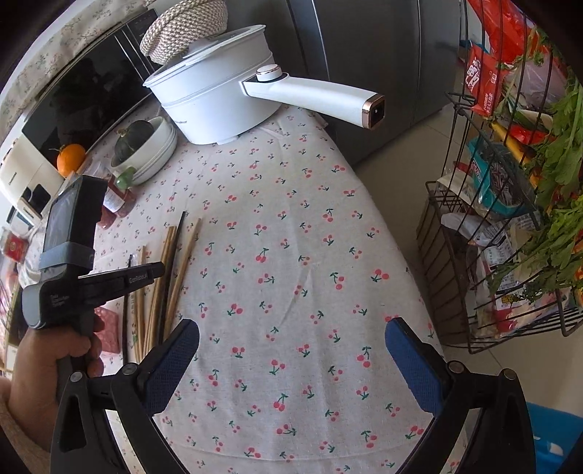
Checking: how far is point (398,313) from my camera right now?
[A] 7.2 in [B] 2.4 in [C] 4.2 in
[A] 7.2 in
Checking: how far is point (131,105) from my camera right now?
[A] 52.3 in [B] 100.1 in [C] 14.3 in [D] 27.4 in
[C] 14.3 in
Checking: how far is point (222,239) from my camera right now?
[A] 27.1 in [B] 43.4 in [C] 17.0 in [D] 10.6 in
[D] 10.6 in
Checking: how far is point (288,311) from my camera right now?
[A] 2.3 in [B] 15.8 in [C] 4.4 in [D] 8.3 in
[D] 8.3 in
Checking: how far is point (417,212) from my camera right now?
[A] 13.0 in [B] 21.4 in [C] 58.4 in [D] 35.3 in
[B] 21.4 in
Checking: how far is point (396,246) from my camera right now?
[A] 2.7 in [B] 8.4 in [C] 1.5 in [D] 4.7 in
[B] 8.4 in
